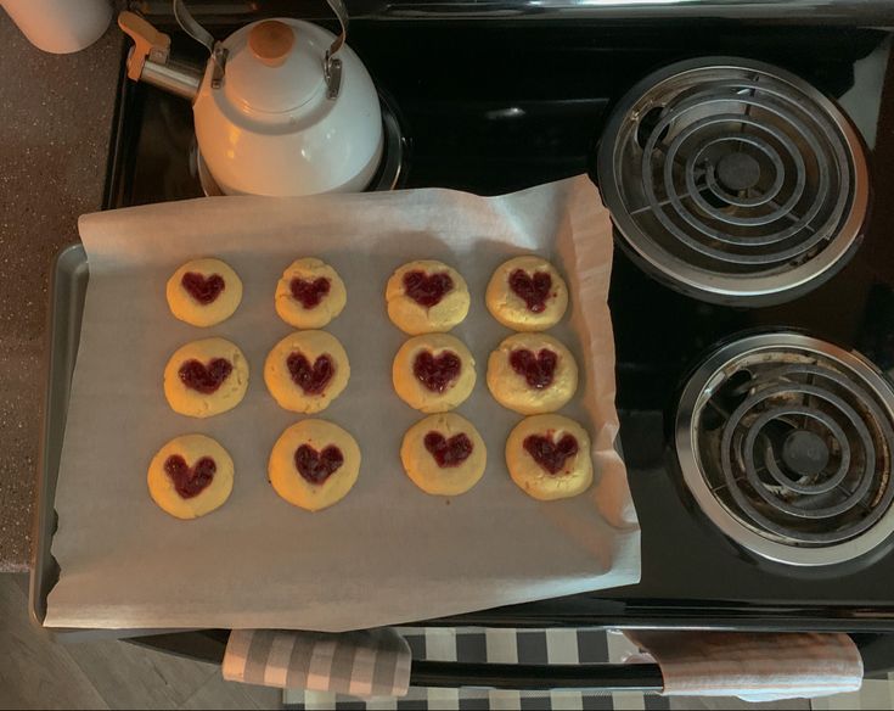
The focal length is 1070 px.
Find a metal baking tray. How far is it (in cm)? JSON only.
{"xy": [54, 437], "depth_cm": 88.2}
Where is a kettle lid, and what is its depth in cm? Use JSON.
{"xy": [274, 66], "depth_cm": 81.9}
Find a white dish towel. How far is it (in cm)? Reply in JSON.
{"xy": [751, 662], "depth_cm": 82.2}
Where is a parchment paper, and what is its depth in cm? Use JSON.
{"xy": [382, 508], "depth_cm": 88.3}
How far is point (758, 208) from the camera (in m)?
0.952
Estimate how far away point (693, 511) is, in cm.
85.4
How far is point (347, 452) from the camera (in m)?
0.893
